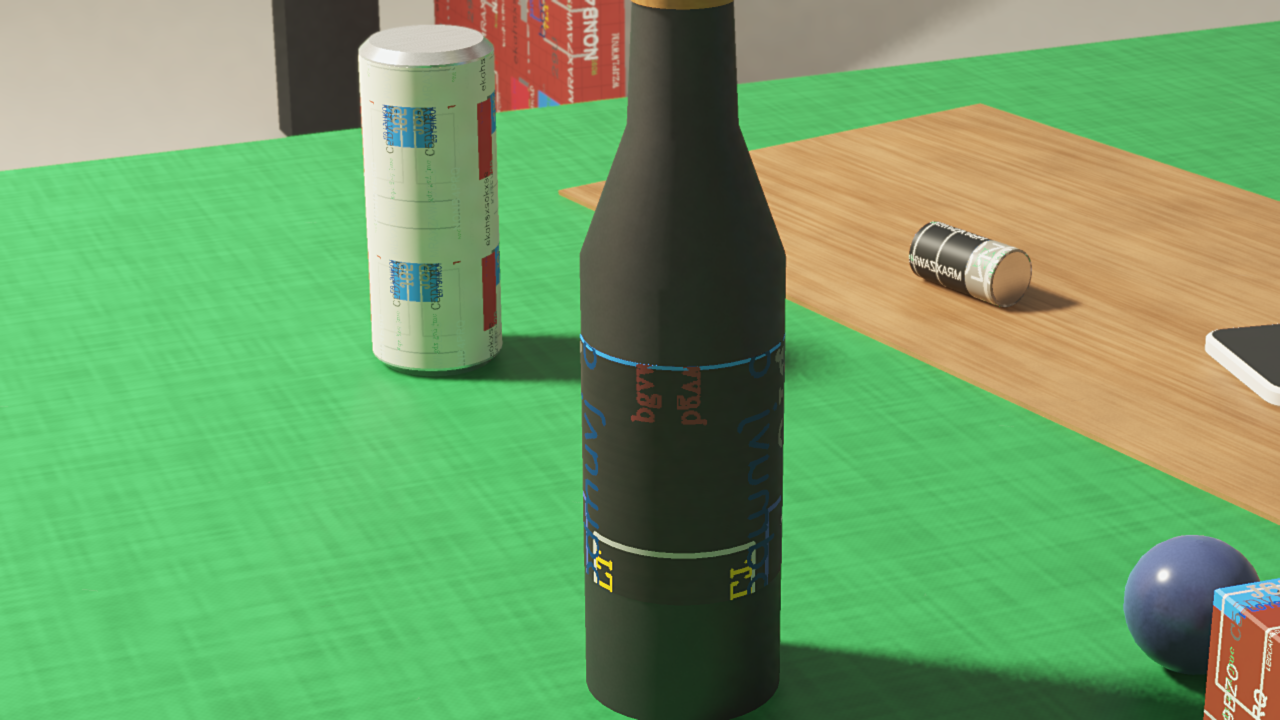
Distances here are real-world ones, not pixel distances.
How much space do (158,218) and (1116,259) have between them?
454 millimetres

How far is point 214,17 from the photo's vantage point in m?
4.429

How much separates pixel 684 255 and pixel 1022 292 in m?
0.412

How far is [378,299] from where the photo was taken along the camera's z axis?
1.007 m

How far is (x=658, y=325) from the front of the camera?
2.301ft

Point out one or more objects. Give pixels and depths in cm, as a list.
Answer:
- can (432, 198): 97.9 cm
- battery (970, 264): 107.3 cm

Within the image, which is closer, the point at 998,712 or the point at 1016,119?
the point at 998,712

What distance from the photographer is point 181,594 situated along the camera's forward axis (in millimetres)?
830

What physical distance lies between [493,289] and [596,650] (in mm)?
284

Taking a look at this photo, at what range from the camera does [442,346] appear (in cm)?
100.2

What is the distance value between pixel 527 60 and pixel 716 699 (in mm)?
2811

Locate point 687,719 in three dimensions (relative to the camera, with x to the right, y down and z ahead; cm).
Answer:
(1.4, 10.7, 74.6)

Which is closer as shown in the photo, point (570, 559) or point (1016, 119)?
point (570, 559)

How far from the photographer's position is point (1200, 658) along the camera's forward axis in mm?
756

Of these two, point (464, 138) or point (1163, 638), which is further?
point (464, 138)

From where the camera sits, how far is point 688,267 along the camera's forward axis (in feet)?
2.285

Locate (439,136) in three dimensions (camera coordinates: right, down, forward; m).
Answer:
(-0.078, -0.087, 0.971)

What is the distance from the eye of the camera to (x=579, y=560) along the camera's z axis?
0.852 m
